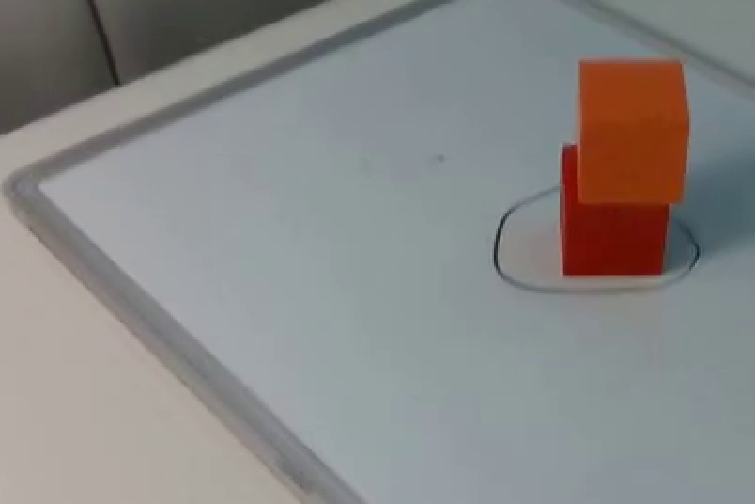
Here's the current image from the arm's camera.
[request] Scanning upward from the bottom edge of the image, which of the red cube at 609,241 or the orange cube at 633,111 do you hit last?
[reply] The orange cube
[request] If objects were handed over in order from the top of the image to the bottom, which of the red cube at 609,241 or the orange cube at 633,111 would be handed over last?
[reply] The red cube
